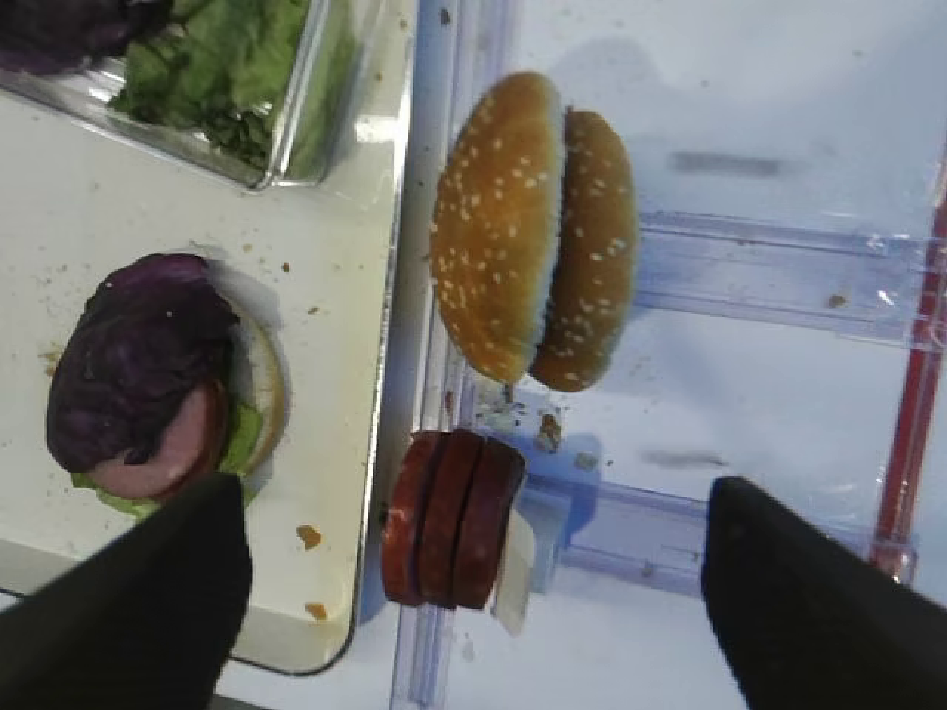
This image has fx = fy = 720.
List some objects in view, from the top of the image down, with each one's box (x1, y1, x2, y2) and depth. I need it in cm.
clear plastic container: [0, 0, 389, 191], 28.4 cm
white tray: [0, 0, 416, 673], 30.4 cm
clear plastic tray: [0, 0, 389, 191], 24.5 cm
clear plastic tray: [391, 0, 947, 709], 26.0 cm
purple cabbage leaf: [0, 0, 172, 75], 31.3 cm
green lettuce: [111, 0, 355, 170], 28.4 cm
clear plastic container: [451, 0, 947, 343], 26.0 cm
sesame burger bun: [431, 72, 565, 385], 19.2 cm
bottom burger bun: [429, 72, 639, 392], 18.7 cm
sesame burger bun: [530, 111, 639, 392], 19.6 cm
bottom burger bun: [46, 254, 286, 518], 27.5 cm
purple cabbage leaf: [46, 254, 238, 473], 27.8 cm
round sausage slice: [89, 382, 226, 500], 28.1 cm
green lettuce: [71, 399, 263, 521], 29.7 cm
round sausage slice: [419, 429, 484, 609], 24.7 cm
round sausage slice: [380, 432, 448, 606], 24.2 cm
round sausage slice: [453, 438, 525, 609], 24.8 cm
clear plastic container: [391, 478, 706, 710], 29.0 cm

